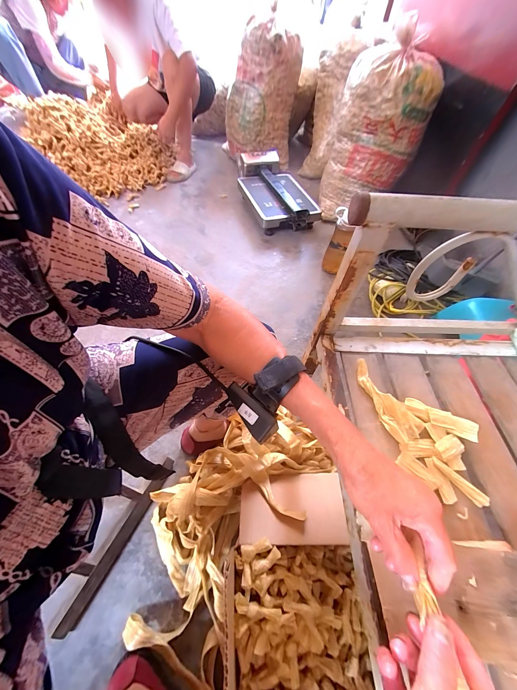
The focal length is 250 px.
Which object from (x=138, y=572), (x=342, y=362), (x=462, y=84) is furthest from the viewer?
(x=462, y=84)

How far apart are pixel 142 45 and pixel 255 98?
0.489 metres

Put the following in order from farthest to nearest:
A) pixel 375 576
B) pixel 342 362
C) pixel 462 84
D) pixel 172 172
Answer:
pixel 172 172
pixel 462 84
pixel 342 362
pixel 375 576

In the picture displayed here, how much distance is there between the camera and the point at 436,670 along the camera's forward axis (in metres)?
0.163

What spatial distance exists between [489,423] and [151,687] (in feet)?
2.239

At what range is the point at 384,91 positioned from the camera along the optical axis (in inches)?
38.35

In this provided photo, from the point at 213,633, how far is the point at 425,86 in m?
1.880

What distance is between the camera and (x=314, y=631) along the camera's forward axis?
385 millimetres

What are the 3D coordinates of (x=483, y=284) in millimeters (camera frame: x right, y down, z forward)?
(800, -215, 878)

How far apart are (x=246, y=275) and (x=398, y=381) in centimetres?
78.1

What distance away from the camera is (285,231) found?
1.129 m

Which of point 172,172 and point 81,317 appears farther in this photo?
point 172,172

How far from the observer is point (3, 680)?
8.03 inches

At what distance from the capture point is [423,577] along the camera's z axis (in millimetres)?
207

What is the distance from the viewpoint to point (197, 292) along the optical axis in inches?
10.28

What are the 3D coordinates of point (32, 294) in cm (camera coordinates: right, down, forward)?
(-14.3, -3.2, 15.7)

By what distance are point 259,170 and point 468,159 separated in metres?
0.889

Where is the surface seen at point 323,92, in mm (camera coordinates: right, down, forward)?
(326, -1257, 1234)

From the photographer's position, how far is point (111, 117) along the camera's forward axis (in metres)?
1.371

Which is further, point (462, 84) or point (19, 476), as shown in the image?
point (462, 84)

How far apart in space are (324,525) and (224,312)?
43.2 cm

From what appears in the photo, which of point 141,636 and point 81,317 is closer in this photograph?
point 81,317

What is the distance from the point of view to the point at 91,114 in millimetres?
1360
